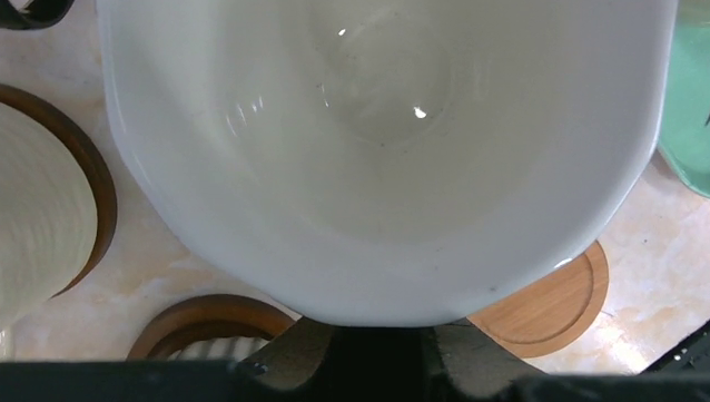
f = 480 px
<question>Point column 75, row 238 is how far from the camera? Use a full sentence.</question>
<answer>Measured from the camera, point column 75, row 238 is 0.218 metres away.</answer>
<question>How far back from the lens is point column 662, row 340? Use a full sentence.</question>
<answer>From the viewpoint of this photo, point column 662, row 340 is 0.289 metres away.</answer>
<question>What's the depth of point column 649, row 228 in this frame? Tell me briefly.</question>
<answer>Point column 649, row 228 sits 0.265 metres from the camera.</answer>
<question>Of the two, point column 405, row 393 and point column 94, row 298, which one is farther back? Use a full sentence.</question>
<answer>Of the pair point column 405, row 393 and point column 94, row 298, the one farther out is point column 94, row 298.</answer>
